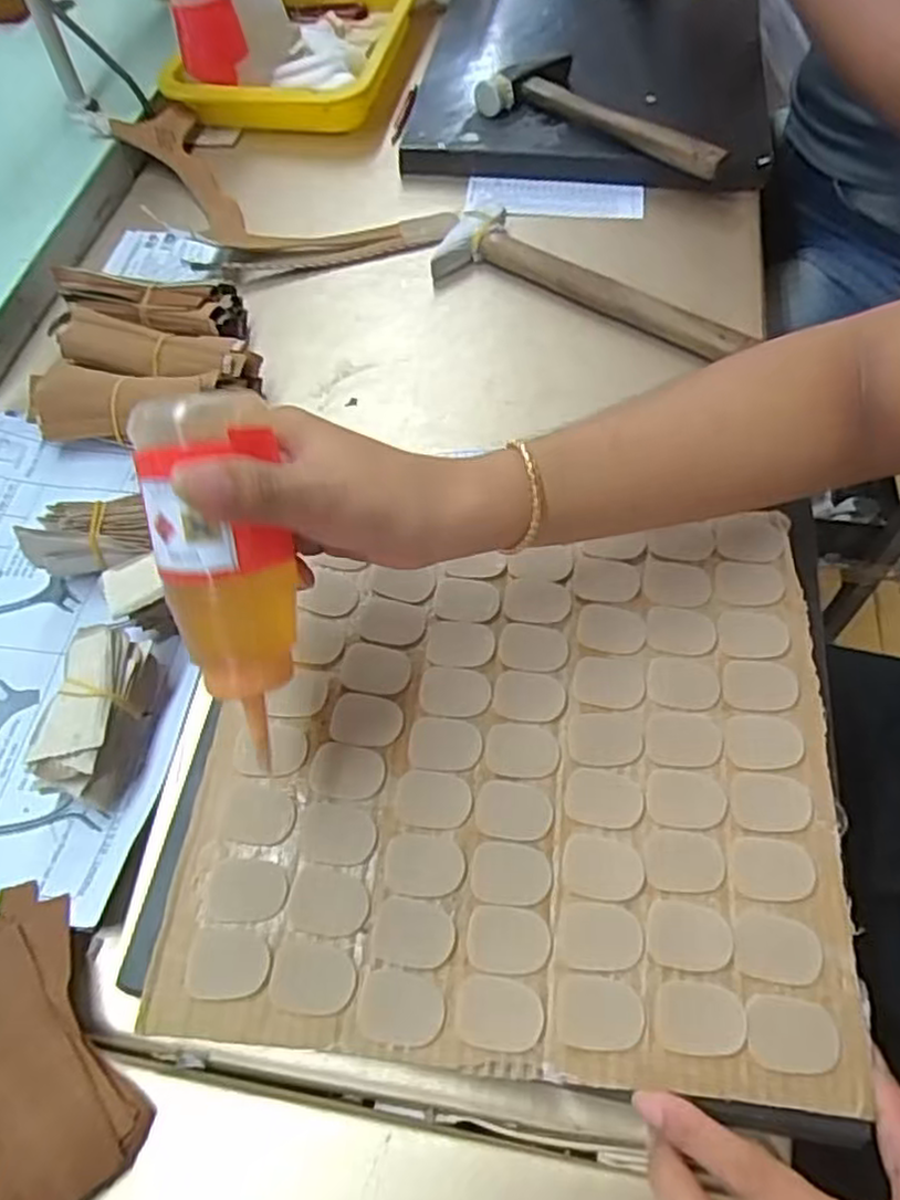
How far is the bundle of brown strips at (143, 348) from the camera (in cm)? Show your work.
Endpoints: (57, 325), (256, 365)
Actual size ≈ 13.7 cm
Size in the image = sqrt((256 - 57)^2 + (365 - 325)^2) = 203 px
Focal length ≈ 780 px
Depth = focal length * actual size / size in the image = 780 * 13.7 / 203 = 52.6 cm
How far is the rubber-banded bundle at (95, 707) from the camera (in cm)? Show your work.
Endpoints: (125, 628), (58, 792)
Actual size ≈ 9.2 cm
Size in the image = sqrt((125 - 58)^2 + (792 - 628)^2) = 177 px
Depth = focal length * actual size / size in the image = 780 * 9.2 / 177 = 40.5 cm
